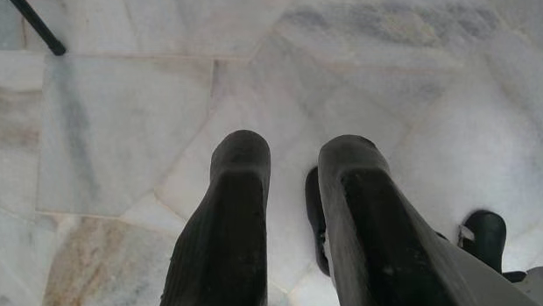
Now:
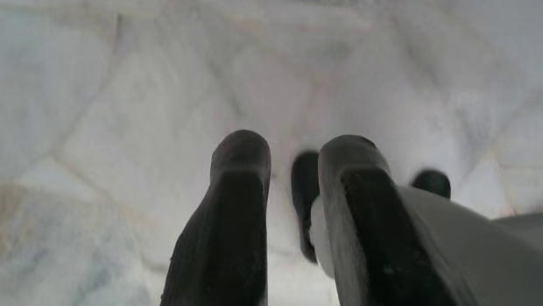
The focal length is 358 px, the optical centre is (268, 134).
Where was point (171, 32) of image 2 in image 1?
[265, 76]
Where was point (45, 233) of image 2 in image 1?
[146, 268]
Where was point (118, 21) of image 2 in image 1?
[215, 66]
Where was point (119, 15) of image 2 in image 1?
[216, 61]
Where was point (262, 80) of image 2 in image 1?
[354, 121]
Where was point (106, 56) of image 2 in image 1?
[203, 99]
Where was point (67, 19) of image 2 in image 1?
[168, 65]
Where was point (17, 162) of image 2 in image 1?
[121, 200]
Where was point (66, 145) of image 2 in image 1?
[165, 184]
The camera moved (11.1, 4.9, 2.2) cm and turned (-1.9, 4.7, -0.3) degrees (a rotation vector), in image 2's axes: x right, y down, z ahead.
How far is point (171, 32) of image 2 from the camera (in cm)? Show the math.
Same point in image 1: (265, 76)
Lens distortion: small
With the camera's turn undone = (265, 76) rotated by (1.9, -4.7, 0.3) degrees = (236, 63)
Shift in x = 236 - 171 = 65 px
Pixels from centre = 236 - 268 = -32 px
Depth = (focal length * move right - pixels from centre * move ahead) / shift = (358 * 11.1 - (-32) * 2.2) / 65 = (3973.8 - (-70.4)) / 65 = 4044.2 / 65 = 62.2 cm
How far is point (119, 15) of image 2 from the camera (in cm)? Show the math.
Same point in image 1: (216, 61)
Lens distortion: small
With the camera's turn undone = (216, 61) rotated by (1.9, -4.7, 0.3) degrees = (186, 47)
Shift in x = 186 - 119 = 67 px
Pixels from centre = 186 - 268 = -82 px
Depth = (focal length * move right - pixels from centre * move ahead) / shift = (358 * 11.1 - (-82) * 2.2) / 67 = (3973.8 - (-180.4)) / 67 = 4154.2 / 67 = 62.0 cm
